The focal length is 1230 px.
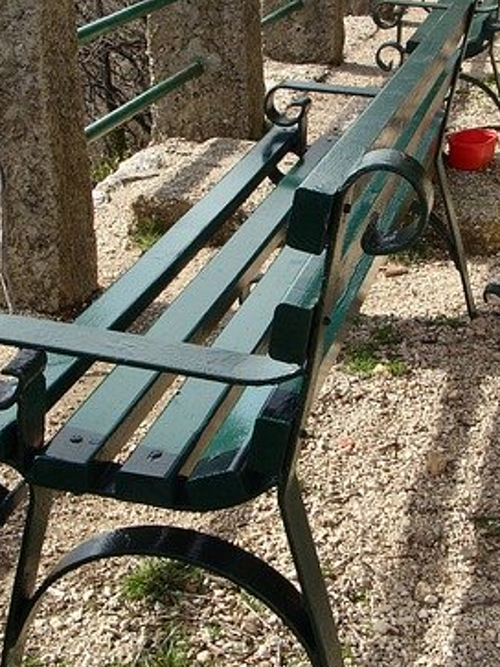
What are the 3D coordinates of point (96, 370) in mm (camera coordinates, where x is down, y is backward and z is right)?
(102, -3510, -431)

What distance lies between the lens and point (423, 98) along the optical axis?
262 cm

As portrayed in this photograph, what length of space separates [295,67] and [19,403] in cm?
553

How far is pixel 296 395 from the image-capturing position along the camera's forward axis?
6.43 feet

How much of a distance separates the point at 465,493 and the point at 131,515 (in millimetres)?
787

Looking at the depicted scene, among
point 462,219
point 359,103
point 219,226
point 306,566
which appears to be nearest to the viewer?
point 306,566

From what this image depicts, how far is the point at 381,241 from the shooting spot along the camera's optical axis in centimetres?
206

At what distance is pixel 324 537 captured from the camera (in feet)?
9.16

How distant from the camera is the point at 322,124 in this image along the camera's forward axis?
5.64 m

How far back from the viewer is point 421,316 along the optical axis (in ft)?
12.6

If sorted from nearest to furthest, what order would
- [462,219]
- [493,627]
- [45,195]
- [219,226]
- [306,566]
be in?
[306,566]
[493,627]
[219,226]
[45,195]
[462,219]

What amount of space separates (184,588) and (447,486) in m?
0.72

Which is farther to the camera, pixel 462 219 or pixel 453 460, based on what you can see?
pixel 462 219

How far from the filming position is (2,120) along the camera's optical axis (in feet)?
11.7

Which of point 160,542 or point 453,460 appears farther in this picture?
point 453,460

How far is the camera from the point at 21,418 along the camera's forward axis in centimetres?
206

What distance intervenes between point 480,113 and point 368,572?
4153 mm

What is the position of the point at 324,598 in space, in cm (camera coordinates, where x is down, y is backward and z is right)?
(45, -212, 13)

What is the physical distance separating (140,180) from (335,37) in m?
2.87

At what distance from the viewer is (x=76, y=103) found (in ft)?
12.1

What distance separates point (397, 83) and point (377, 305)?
1581 mm

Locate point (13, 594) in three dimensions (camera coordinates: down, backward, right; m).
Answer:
(0.46, -2.25, -0.42)

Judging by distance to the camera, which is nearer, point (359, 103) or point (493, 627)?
point (493, 627)
